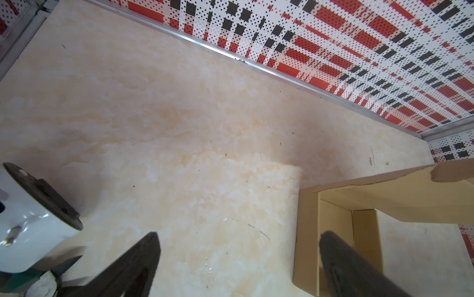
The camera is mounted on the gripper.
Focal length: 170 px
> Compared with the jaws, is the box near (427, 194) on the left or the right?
Right.
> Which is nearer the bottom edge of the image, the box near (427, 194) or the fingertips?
The fingertips.
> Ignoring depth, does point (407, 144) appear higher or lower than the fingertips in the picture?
Higher.
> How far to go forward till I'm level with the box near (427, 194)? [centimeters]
~8.8 centimeters.
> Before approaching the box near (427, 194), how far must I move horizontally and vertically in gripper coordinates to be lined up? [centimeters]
Right 22.1 centimeters, down 4.7 centimeters.
